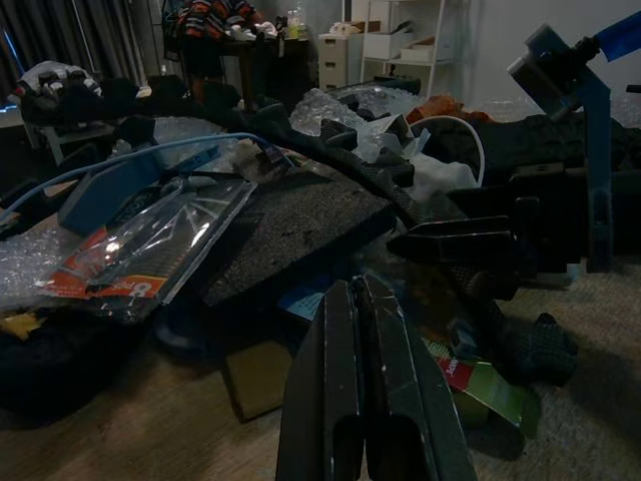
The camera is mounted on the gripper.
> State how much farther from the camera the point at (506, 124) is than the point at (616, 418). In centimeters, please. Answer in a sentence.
Measured from the camera, the point at (506, 124) sits behind the point at (616, 418) by 21.1 centimeters.
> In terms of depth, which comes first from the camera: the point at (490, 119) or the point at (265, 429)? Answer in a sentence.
Measured from the camera, the closer of the point at (490, 119) and the point at (265, 429) is the point at (265, 429).
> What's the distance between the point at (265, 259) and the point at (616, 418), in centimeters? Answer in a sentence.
Between the point at (265, 259) and the point at (616, 418), the distance is 21.0 centimeters.
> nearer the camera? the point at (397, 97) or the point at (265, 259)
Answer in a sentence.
Comparing the point at (397, 97) with the point at (265, 259), the nearer to the camera is the point at (265, 259).
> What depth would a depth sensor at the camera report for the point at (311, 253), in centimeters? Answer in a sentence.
Along the camera's viewing axis, the point at (311, 253) is 25.3 centimeters out.
